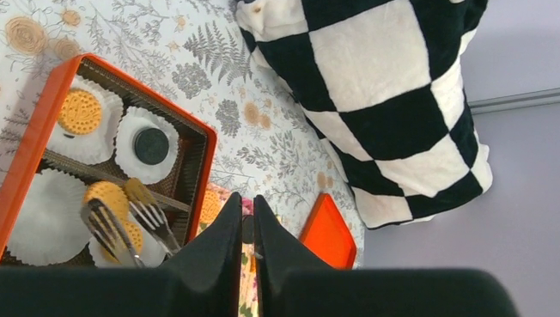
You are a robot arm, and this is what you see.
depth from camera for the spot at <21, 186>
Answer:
around 29.9 centimeters
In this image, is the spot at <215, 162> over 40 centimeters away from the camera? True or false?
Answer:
true
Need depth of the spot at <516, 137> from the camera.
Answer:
around 92.5 centimeters
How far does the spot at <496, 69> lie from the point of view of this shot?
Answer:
around 84.6 centimeters
